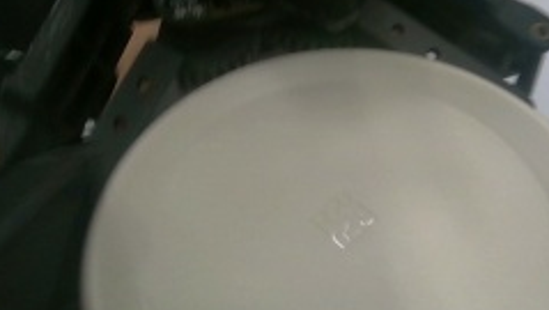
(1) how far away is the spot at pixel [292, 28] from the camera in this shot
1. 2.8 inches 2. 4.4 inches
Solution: 2
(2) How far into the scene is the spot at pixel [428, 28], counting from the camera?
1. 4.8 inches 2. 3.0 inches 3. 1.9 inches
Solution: 1
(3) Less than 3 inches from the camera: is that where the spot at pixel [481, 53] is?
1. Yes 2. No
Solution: 2
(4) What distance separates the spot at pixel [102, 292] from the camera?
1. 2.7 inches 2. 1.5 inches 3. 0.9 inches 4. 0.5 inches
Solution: 1
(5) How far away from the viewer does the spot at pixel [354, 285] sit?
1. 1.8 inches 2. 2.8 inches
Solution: 2
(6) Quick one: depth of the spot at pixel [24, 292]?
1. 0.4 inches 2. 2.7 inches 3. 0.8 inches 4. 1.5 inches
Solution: 2
